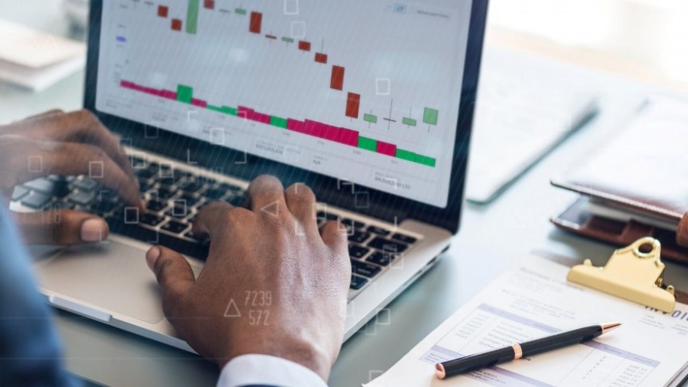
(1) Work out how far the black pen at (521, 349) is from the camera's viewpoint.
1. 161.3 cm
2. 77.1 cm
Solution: 2.
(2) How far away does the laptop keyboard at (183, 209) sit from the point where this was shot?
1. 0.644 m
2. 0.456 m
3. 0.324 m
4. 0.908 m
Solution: 4.
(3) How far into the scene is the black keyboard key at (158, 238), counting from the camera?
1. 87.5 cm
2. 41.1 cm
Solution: 1.
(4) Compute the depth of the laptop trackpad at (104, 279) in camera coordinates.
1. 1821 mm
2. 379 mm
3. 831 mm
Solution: 3.
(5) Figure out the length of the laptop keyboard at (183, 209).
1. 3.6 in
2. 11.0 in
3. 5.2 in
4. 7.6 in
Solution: 2.
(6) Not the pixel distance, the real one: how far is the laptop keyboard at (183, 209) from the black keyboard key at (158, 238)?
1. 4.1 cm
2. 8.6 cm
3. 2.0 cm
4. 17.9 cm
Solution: 1.
